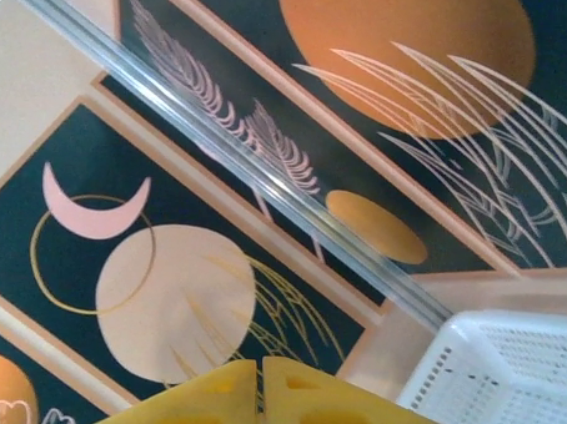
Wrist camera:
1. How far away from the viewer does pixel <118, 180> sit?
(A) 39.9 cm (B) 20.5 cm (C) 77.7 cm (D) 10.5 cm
C
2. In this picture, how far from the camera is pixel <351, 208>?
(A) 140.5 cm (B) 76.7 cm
B
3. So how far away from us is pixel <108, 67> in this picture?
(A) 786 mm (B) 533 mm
A
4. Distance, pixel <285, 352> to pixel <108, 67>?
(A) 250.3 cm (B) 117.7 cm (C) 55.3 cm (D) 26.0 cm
C
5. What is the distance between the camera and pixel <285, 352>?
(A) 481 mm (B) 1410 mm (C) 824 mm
C
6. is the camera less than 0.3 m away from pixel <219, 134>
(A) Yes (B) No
B
